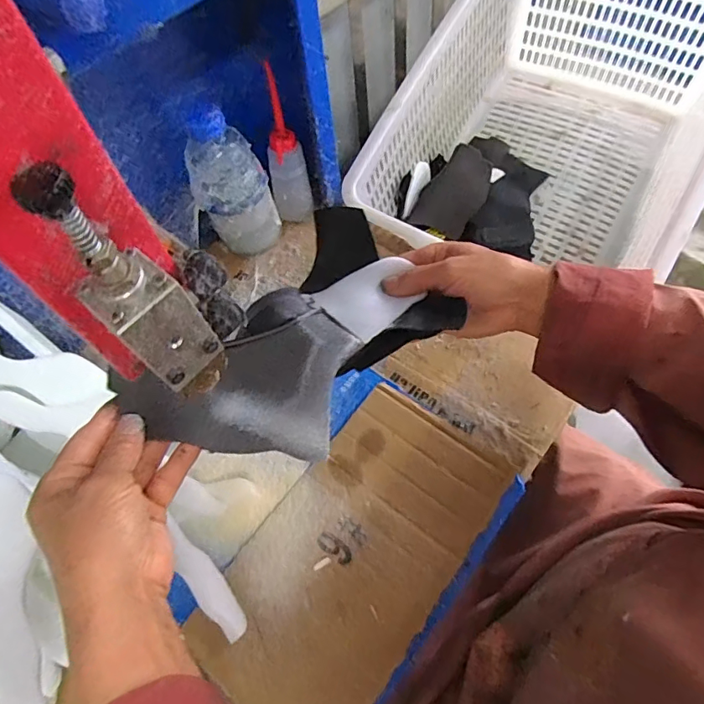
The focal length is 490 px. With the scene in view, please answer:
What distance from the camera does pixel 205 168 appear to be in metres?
0.526

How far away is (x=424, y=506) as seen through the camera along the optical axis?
0.451 metres

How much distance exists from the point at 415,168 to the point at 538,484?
1.716ft

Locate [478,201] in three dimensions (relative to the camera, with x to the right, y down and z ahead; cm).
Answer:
(21.9, -25.9, 83.9)

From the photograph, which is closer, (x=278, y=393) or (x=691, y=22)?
(x=278, y=393)

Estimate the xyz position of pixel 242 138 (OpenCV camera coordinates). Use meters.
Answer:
(-0.122, -0.238, 0.543)

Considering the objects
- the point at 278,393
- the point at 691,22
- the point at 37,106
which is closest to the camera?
the point at 37,106

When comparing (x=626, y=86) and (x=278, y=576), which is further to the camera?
(x=626, y=86)

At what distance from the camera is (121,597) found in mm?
248

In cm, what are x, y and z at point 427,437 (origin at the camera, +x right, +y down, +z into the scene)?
(7.4, 8.5, 48.2)

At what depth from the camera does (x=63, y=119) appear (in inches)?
6.94

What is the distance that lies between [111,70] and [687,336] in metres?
0.550

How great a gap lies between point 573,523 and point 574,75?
803 mm

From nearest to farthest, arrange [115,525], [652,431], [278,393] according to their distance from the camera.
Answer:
[115,525]
[278,393]
[652,431]

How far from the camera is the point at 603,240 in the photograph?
792mm

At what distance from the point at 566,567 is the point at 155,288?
0.403 metres

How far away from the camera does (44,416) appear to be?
1.474ft

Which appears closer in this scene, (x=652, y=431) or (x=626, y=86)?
(x=652, y=431)

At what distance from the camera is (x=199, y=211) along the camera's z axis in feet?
1.915

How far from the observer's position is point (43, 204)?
16.5 cm

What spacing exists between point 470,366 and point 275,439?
277 mm

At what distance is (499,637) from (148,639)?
311mm

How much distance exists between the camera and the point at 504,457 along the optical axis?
1.547 ft
